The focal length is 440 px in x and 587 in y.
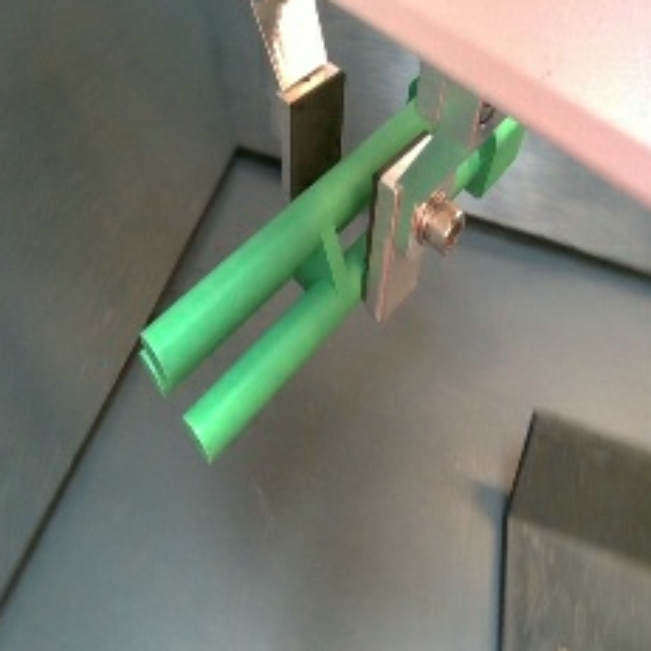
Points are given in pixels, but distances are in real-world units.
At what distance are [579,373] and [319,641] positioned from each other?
0.18m

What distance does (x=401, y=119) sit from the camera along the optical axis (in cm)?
14.3

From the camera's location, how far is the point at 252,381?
11.3cm

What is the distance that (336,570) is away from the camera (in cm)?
20.1

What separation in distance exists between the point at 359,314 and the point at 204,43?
181 mm

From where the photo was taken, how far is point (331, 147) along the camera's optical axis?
0.14 metres

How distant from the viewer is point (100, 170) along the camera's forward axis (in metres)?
0.24

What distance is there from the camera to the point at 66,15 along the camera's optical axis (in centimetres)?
23.5

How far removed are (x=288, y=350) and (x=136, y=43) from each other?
22.3cm

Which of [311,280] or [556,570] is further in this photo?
[556,570]

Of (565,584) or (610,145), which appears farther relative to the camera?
(565,584)

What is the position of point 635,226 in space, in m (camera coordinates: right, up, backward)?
(0.197, 0.047, -0.282)

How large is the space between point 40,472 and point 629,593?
0.886 ft

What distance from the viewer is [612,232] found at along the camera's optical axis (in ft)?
0.93

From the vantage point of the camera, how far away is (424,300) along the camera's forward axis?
27.6cm

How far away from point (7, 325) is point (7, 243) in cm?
2.9

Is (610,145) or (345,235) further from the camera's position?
(345,235)

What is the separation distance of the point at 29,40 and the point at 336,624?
258 mm

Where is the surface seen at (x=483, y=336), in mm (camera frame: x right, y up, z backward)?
(94, -5, -265)

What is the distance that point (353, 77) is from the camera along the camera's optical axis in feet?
0.99

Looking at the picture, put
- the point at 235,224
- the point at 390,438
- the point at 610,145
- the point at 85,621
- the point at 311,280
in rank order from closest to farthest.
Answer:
the point at 610,145 < the point at 311,280 < the point at 85,621 < the point at 390,438 < the point at 235,224

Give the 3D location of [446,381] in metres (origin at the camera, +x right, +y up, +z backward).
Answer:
(0.068, -0.024, -0.250)

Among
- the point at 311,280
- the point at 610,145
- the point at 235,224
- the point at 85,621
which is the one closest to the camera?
the point at 610,145
